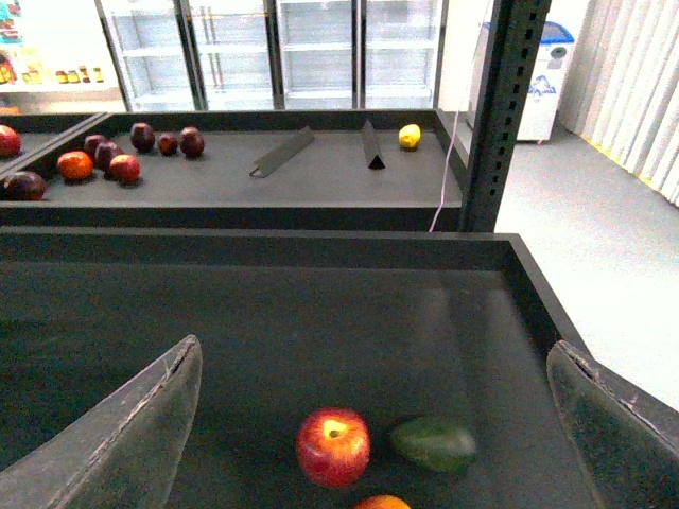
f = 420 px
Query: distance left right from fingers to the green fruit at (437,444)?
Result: Right by 9.8 cm.
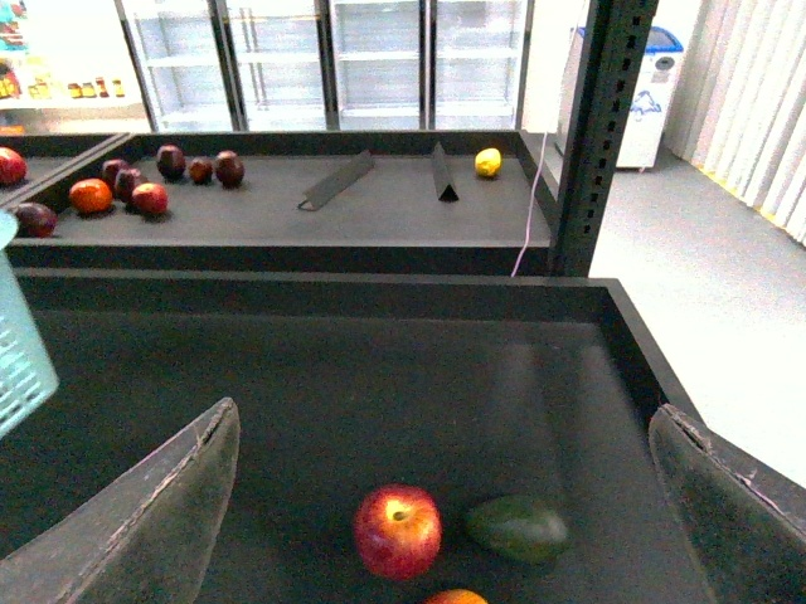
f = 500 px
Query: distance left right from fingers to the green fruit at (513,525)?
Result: Right by 9.2 cm.
